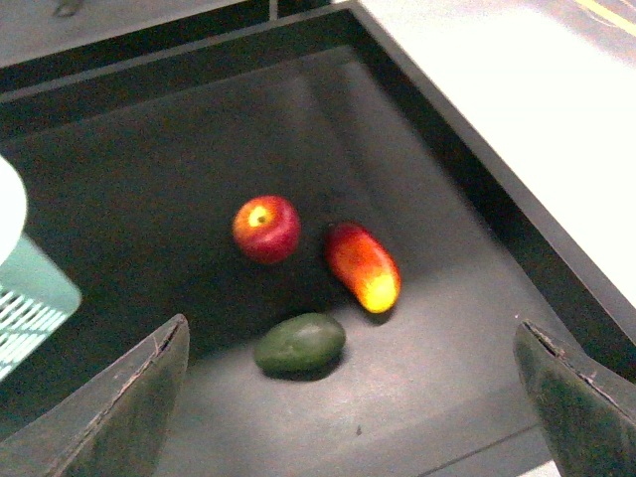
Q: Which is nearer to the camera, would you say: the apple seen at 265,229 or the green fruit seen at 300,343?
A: green fruit
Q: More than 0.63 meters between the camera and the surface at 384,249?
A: No.
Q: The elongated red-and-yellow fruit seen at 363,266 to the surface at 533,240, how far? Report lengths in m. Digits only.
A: 0.190
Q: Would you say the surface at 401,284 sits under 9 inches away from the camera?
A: No.
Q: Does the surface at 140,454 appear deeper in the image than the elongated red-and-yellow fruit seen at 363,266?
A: No.
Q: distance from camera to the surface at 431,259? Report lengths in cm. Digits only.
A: 48.3
